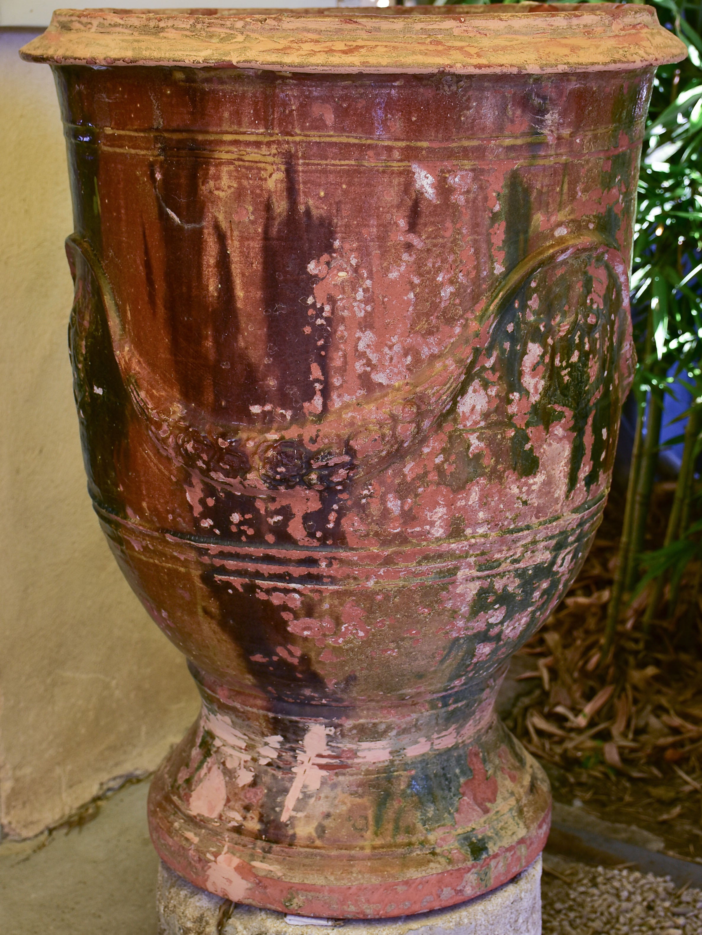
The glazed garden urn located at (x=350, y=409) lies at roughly one hundred thirty-eight centimetres from the camera.
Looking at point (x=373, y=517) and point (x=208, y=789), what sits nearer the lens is point (x=373, y=517).
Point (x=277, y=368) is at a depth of one hundred thirty-eight centimetres.
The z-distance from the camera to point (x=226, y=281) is one hundred thirty-eight centimetres.
